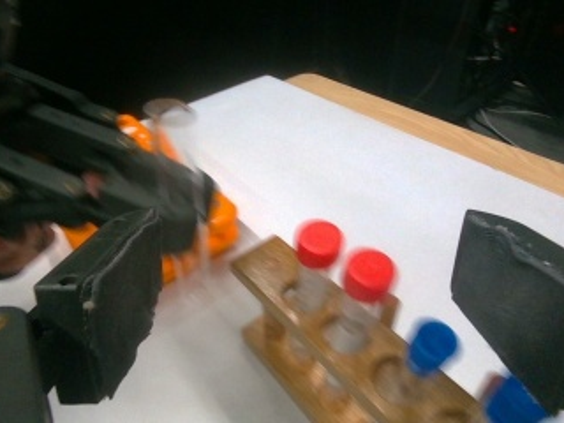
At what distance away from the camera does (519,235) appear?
0.245ft

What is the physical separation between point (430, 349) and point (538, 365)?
7.1cm

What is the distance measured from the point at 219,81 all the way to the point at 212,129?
865 millimetres

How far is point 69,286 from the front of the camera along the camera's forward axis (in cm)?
6.0

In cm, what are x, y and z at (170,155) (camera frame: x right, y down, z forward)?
(-4.1, -2.0, 13.8)

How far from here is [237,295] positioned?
1.011ft

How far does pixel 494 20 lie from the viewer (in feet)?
5.664

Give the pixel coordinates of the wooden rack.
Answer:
[293, 291]

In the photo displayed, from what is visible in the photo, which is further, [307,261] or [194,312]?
[194,312]

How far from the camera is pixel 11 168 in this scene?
0.133 metres

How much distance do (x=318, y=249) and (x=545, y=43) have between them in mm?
2057

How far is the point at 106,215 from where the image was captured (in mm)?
142

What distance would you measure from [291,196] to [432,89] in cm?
137.8

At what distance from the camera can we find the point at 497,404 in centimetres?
12.3

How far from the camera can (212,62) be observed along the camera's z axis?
125.5 cm

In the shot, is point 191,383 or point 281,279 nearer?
point 281,279

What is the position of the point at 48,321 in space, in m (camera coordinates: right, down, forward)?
(-0.039, 0.018, 0.062)

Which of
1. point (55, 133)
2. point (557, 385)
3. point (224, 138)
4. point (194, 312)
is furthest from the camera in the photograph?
point (224, 138)
